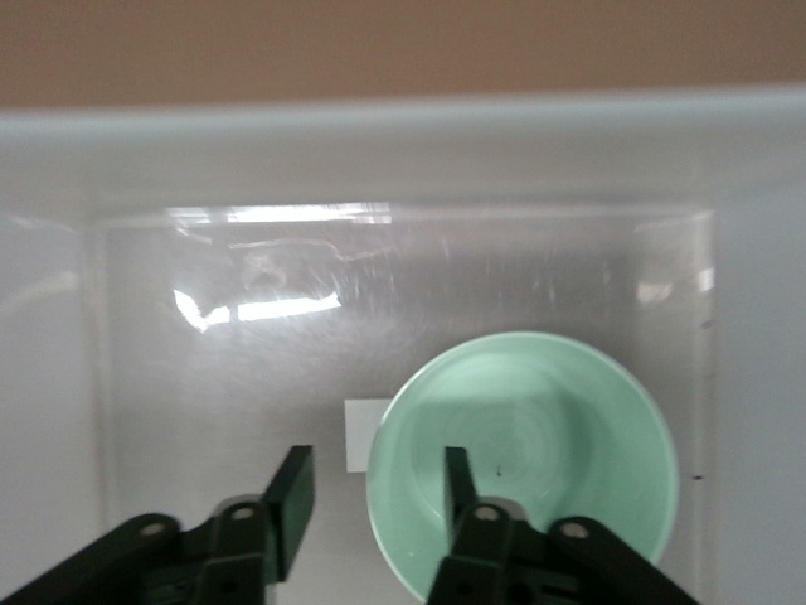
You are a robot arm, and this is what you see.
The forward offset of the bowl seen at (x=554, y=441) from the gripper's fingertips along the gripper's pointing direction is 6.9 cm.
